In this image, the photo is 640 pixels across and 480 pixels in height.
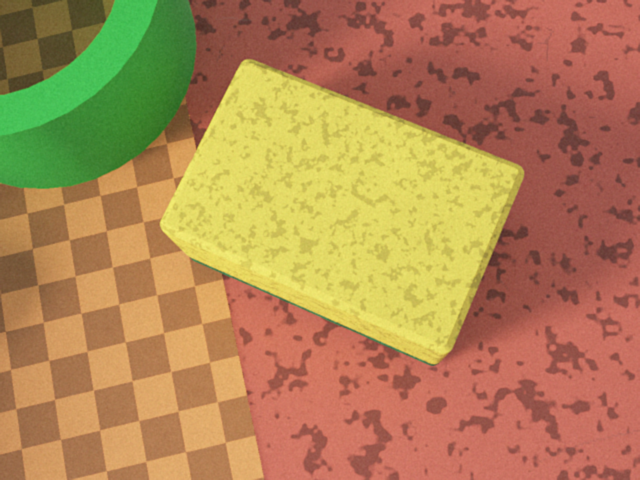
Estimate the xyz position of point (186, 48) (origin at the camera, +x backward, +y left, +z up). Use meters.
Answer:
(-0.268, 0.044, 0.063)

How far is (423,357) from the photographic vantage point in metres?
0.238

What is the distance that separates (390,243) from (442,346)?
0.031 meters

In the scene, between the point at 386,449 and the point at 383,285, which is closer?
the point at 383,285

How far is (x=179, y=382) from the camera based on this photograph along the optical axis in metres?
0.255

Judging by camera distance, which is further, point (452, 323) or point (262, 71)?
point (262, 71)

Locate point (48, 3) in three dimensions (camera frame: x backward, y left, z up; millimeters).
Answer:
(-289, 97, 84)

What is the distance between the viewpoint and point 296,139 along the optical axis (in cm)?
22.8

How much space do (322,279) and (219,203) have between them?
0.036 metres

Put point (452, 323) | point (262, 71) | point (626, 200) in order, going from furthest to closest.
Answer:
1. point (626, 200)
2. point (262, 71)
3. point (452, 323)

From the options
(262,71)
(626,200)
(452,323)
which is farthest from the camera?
(626,200)

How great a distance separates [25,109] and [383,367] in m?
0.130

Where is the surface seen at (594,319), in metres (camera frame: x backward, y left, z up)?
(-0.252, -0.085, -0.025)

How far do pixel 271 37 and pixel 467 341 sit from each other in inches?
4.84

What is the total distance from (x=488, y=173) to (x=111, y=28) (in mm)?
114

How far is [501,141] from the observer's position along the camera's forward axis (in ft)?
0.878

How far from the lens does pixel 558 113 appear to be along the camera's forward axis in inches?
10.58

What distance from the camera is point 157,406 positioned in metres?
0.253

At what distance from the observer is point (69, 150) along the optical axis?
0.246 meters

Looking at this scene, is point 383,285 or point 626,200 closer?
point 383,285

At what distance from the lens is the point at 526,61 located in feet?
0.898

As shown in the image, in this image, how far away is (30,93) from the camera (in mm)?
228
